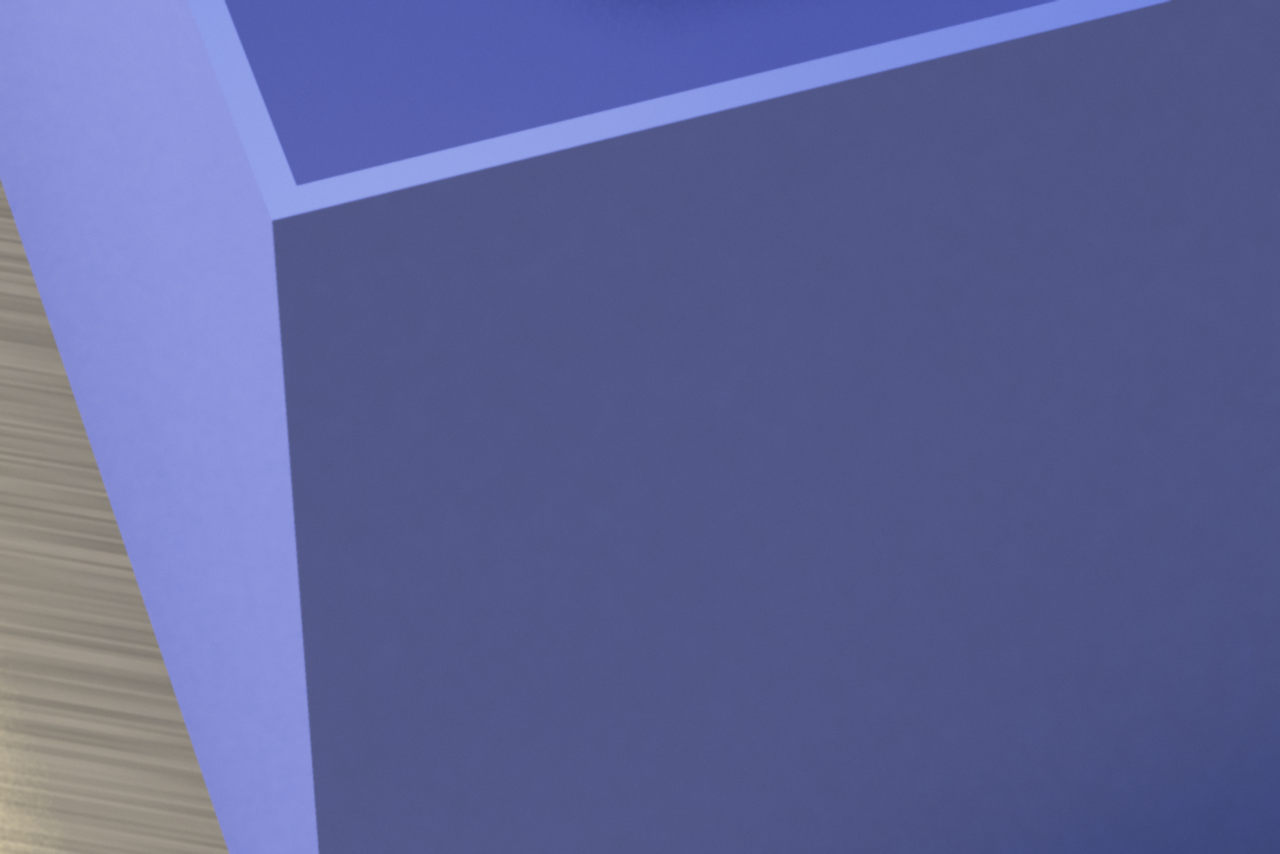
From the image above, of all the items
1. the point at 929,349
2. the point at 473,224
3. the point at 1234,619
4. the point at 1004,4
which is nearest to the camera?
the point at 473,224

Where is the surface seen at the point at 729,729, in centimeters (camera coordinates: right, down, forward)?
(1.2, 4.1, 64.2)

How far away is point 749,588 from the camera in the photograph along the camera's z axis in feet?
2.03

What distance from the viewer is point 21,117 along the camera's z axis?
766mm

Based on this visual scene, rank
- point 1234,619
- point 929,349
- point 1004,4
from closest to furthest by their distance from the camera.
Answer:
point 929,349 < point 1234,619 < point 1004,4

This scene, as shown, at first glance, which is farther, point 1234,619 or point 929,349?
point 1234,619

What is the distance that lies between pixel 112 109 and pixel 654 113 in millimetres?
129

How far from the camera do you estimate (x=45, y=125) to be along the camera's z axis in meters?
0.73

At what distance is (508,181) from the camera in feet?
1.77

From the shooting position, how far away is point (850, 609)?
629 millimetres

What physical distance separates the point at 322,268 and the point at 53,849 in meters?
0.22

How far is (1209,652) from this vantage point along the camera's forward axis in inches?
26.29

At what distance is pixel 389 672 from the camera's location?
60.5cm

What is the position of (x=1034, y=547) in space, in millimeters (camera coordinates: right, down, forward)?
(53, 16, 632)

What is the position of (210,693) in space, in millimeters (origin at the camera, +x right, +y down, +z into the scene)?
(-64, 40, 709)

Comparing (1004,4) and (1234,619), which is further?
(1004,4)

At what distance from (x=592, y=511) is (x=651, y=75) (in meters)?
0.26

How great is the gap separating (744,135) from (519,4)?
30.7cm

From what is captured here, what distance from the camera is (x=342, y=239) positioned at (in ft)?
1.76

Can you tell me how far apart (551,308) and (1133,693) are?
14.6cm

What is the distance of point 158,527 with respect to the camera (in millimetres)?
721

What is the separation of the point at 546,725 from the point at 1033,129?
11.4cm
